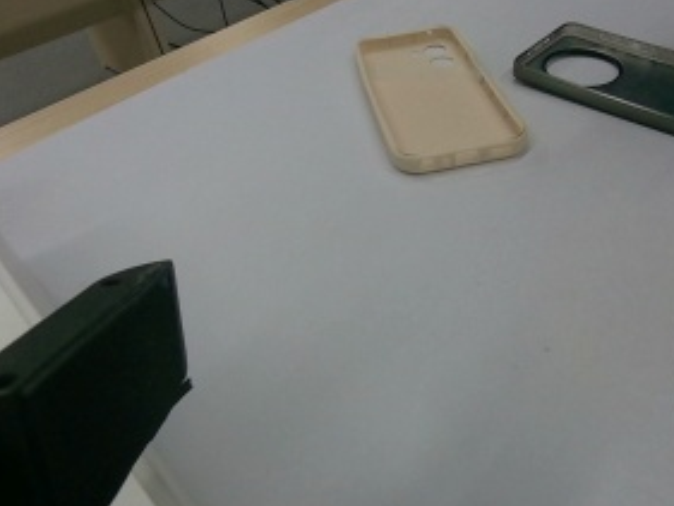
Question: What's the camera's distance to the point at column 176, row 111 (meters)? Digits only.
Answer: 0.388

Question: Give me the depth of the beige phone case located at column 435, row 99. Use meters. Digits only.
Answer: 0.348

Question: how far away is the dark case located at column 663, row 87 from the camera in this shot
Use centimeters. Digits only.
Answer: 31.3

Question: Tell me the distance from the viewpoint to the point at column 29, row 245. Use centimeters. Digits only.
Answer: 30.0

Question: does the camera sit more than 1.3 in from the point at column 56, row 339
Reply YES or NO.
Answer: YES.

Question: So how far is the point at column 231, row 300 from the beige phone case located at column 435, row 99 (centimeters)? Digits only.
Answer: 19.8

